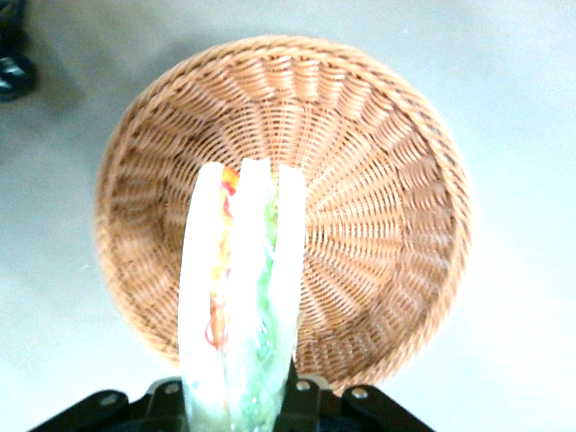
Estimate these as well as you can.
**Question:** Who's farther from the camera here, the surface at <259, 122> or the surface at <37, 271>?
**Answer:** The surface at <37, 271>

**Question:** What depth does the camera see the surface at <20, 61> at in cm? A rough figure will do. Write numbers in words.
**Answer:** Twenty-nine centimetres

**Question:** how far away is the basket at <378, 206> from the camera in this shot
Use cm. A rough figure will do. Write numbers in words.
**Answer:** Thirty centimetres

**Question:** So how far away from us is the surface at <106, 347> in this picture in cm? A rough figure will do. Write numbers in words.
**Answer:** Thirty-six centimetres

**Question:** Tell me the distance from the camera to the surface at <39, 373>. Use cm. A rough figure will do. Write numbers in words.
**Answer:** Thirty-seven centimetres

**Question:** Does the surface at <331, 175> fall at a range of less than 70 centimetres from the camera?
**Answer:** Yes

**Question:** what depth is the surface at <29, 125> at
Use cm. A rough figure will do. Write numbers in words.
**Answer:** Thirty-two centimetres

